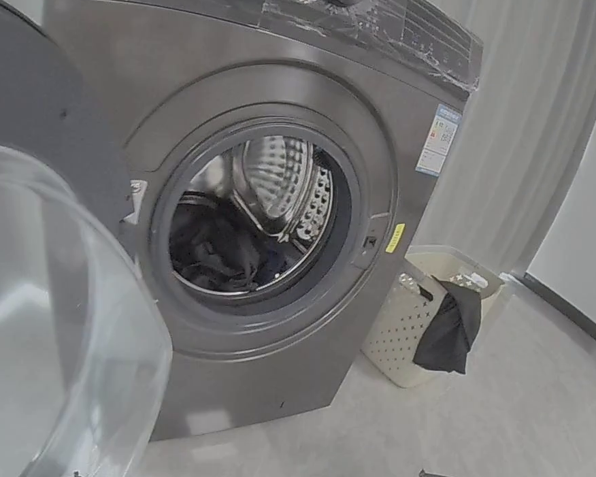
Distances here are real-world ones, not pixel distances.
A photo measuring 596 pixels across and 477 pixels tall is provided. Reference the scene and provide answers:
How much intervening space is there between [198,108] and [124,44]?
104 millimetres

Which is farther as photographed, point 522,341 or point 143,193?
point 522,341

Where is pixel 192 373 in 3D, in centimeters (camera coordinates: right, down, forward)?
(-17.5, 22.4, 54.2)

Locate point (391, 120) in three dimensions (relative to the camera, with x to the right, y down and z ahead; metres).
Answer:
(0.134, -0.170, 0.503)

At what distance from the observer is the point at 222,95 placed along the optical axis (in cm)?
38.6

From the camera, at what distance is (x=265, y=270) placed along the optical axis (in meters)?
0.673

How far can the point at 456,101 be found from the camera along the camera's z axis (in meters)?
0.548

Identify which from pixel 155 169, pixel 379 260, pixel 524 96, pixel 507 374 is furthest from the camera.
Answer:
pixel 524 96

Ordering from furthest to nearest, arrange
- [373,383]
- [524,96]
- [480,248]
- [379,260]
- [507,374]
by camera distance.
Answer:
[480,248], [524,96], [507,374], [373,383], [379,260]

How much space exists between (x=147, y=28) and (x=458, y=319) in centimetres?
84.1

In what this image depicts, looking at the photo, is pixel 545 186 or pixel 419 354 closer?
pixel 419 354

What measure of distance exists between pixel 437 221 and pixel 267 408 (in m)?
1.254

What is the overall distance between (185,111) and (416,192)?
39.6cm

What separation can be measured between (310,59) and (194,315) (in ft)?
1.235

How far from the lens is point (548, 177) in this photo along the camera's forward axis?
77.84 inches

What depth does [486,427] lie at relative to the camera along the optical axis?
93.0 centimetres

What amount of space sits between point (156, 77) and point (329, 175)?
0.980ft

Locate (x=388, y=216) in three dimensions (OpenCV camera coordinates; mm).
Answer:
(152, -40, 598)

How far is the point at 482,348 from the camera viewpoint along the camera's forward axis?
1.381 metres

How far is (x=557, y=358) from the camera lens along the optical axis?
152.6 centimetres

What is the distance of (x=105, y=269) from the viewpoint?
239 mm

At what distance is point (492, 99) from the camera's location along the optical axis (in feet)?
4.655

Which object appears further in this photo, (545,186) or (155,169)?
(545,186)
